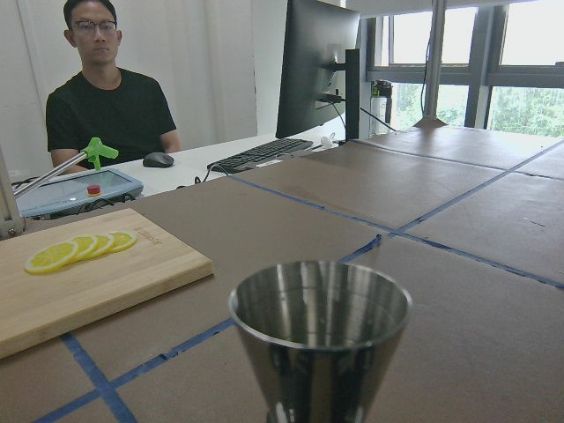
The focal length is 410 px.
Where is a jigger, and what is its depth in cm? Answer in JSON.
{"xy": [322, 323], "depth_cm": 18.0}
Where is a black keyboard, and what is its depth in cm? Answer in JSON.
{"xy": [245, 160], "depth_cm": 127.7}
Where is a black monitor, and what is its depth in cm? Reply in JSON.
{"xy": [320, 40], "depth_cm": 104.5}
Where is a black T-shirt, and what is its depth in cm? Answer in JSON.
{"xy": [128, 116], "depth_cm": 163.3}
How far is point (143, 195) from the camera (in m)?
1.07
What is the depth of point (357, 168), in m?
0.86
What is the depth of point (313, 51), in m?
1.03
